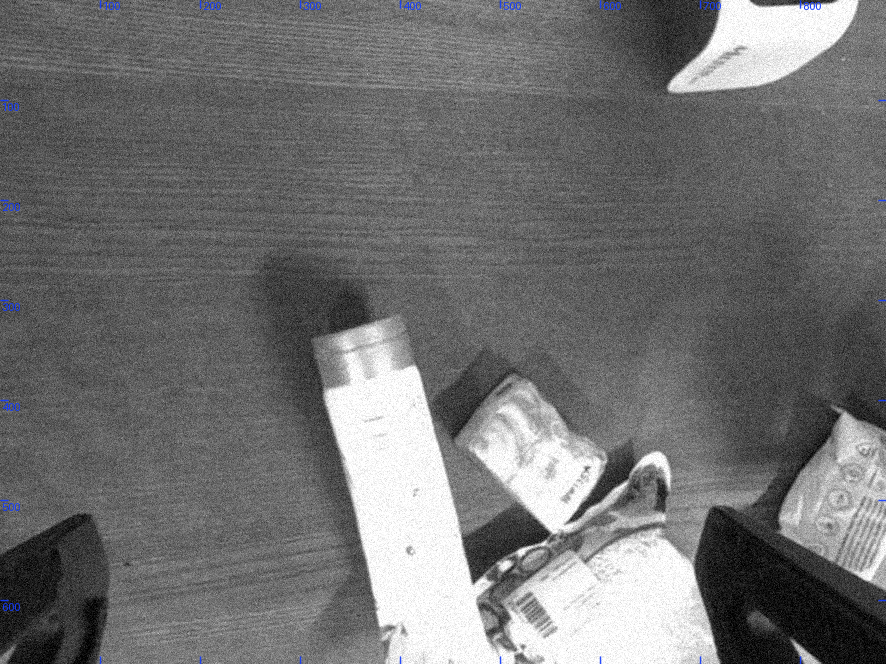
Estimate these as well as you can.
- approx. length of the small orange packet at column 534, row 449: 8.0 centimetres
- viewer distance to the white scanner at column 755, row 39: 31.6 centimetres
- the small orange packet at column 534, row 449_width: 5.0 centimetres
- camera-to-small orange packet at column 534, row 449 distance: 32.4 centimetres
